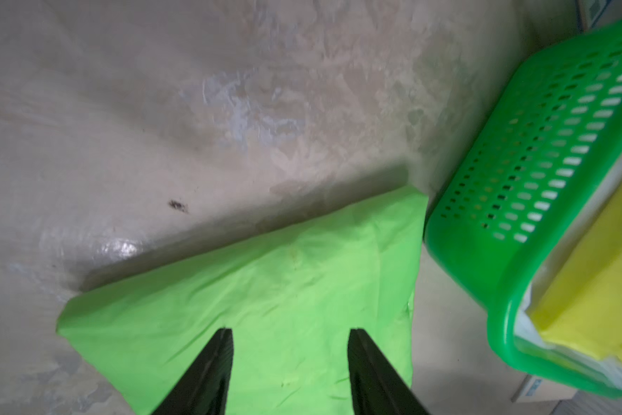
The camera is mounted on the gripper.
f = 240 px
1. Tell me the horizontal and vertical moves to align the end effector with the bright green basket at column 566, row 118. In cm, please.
right by 18.2 centimetres, up by 6.6 centimetres
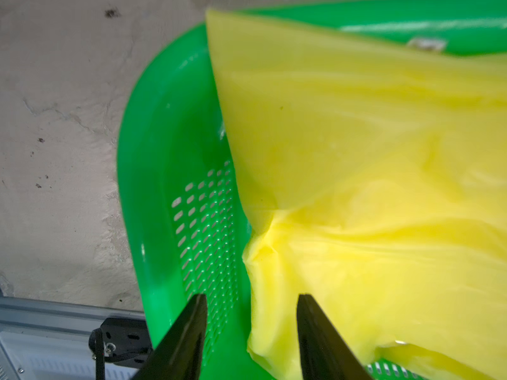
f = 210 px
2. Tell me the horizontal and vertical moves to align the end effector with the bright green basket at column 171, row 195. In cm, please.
left by 4.2 centimetres, up by 3.6 centimetres
